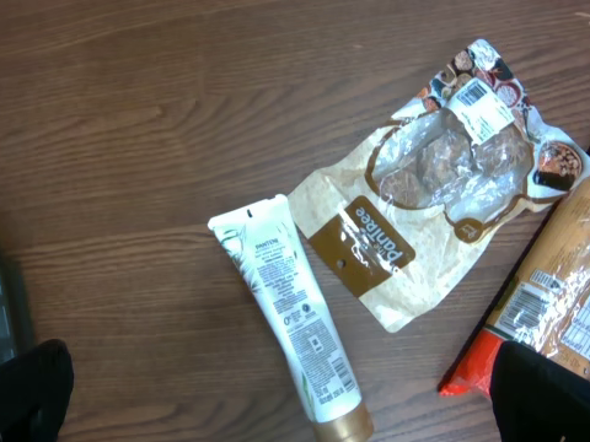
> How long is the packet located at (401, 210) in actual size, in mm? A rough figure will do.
~218 mm
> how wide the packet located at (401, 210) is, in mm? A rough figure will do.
~134 mm
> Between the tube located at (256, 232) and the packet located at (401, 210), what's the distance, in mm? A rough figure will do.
~124 mm
